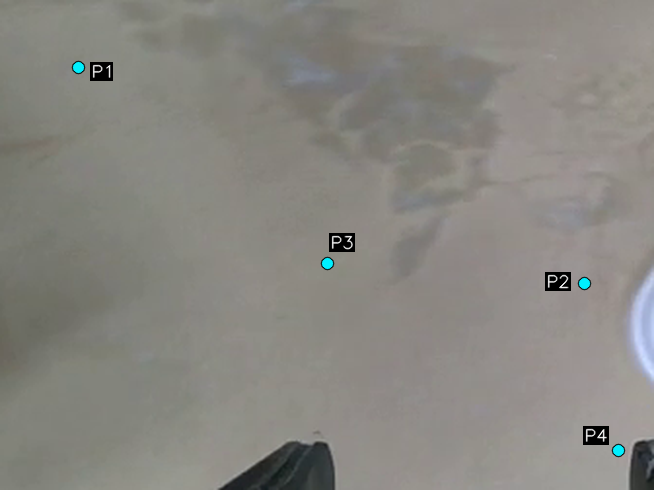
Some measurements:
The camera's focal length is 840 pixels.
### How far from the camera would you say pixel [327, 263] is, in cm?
approx. 35.7 cm

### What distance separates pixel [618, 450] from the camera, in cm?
approx. 35.6 cm

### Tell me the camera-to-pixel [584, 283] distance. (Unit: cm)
approx. 37.6 cm

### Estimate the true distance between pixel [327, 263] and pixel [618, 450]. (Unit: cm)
approx. 15.4 cm

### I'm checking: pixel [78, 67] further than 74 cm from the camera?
nope

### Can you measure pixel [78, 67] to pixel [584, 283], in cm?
approx. 22.9 cm

